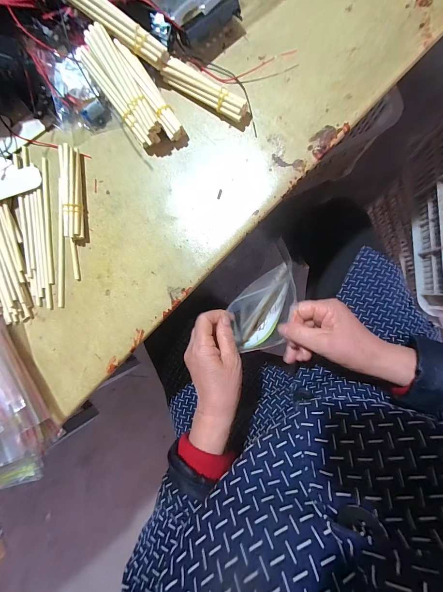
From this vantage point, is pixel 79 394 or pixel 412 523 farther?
pixel 79 394

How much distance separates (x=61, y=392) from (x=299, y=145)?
1.250 feet

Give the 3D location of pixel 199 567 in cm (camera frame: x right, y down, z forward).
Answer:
(-1.3, 16.6, 16.9)

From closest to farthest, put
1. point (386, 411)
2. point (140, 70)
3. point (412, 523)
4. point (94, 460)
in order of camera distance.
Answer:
point (412, 523) < point (386, 411) < point (140, 70) < point (94, 460)

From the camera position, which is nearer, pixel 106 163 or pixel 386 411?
pixel 386 411

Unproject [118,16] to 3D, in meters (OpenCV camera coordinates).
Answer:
(-0.096, -0.261, 0.257)

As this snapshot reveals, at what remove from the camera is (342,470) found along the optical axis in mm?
178

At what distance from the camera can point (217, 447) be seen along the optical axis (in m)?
0.31

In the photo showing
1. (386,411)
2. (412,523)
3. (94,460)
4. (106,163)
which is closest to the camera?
(412,523)

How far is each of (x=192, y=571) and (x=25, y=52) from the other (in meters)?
0.48

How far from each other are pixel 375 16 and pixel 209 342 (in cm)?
36.4

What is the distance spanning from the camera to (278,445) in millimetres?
211

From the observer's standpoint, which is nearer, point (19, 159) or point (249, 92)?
point (249, 92)

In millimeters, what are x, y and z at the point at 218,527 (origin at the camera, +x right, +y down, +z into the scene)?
(-2, 151, 180)

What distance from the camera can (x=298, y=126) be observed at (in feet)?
0.90

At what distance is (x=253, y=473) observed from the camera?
0.664 ft

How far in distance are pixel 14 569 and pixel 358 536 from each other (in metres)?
1.73

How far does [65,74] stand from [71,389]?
1.134 ft

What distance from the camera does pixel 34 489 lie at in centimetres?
112.4

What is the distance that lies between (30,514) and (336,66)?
66.09 inches

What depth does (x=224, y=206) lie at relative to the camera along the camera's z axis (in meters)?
0.29

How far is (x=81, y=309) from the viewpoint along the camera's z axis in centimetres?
32.5

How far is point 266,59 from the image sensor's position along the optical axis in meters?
0.28
